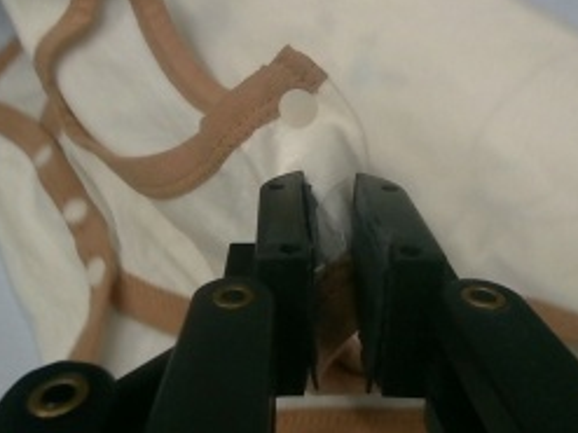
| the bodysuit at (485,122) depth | 18.1 cm |
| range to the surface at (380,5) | 21.4 cm |
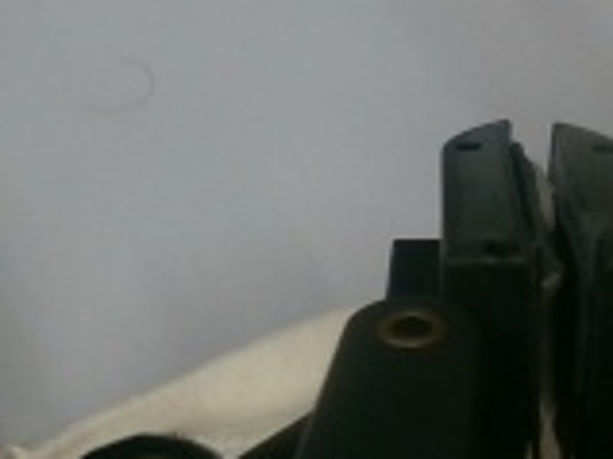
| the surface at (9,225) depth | 20.5 cm |
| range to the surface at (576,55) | 19.4 cm |
